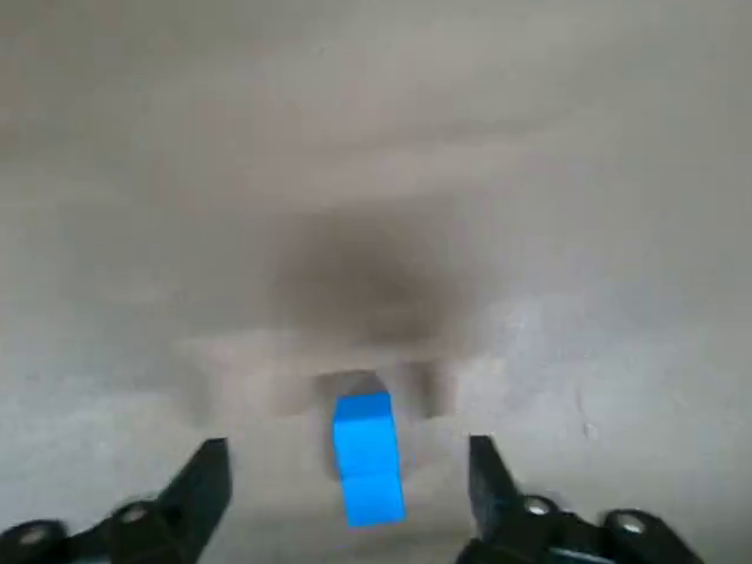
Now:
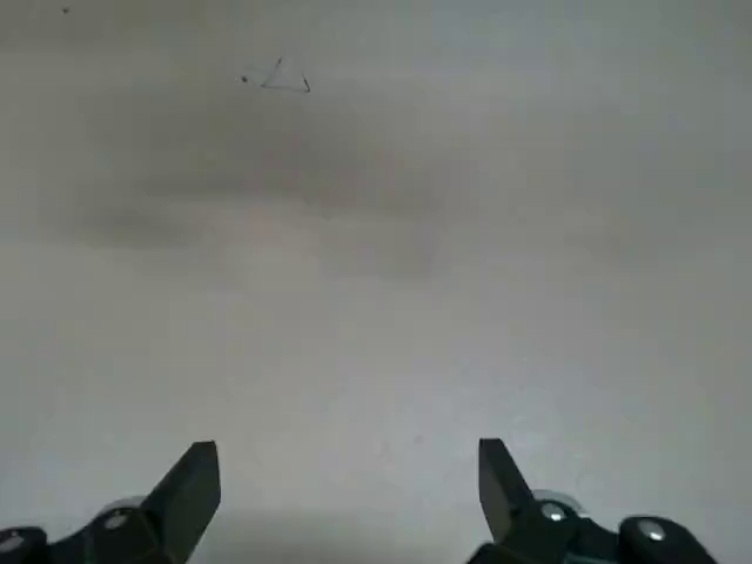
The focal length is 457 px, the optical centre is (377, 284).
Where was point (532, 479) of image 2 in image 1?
[538, 125]
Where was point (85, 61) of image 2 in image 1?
out of view
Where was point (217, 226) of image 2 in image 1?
out of view
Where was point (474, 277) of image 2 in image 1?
out of view
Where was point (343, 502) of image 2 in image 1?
[242, 201]
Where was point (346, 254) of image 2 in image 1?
out of view
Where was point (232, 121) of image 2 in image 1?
out of view
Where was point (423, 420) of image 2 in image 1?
[342, 37]
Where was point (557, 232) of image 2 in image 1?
out of view
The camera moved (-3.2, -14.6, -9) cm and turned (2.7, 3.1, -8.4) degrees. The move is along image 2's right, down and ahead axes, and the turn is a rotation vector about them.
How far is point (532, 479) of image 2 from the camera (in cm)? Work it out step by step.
Match in image 1: (538, 125)
Lens distortion: small
Without the rotation = (538, 125) rotated by (-2.7, -3.1, 8.4) degrees = (528, 174)
Disparity in y = 174 - 479 = -305 px
Pixels from centre = 174 - 284 = -110 px
Depth = (focal length * move down - pixels from centre * move ahead) / disparity = (457 * (-14.6) - (-110) * (-9)) / (-305) = (-6672.2 - 990) / (-305) = -7662.2 / (-305) = 25.1 cm
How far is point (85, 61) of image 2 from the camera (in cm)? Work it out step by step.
Match in image 1: out of view, so can't triangulate
Depth: about 20.4 cm
